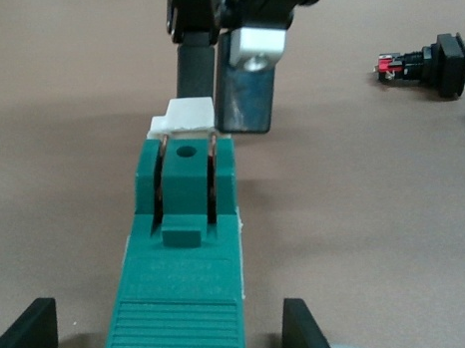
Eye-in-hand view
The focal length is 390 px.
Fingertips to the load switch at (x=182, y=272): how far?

4.2 cm in a straight line.

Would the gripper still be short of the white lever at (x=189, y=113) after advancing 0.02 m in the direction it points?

Yes.

